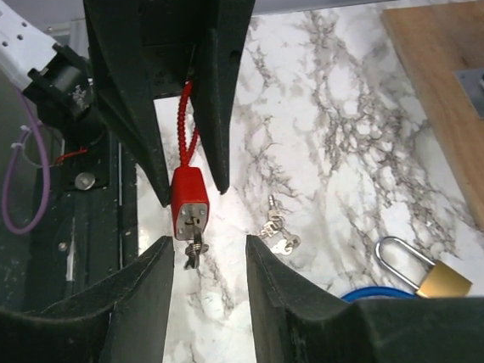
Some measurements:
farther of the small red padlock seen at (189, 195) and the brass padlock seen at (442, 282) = brass padlock
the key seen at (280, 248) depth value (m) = 0.447
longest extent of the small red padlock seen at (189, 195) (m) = 0.042
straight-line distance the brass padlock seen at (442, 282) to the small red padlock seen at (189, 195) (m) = 0.378
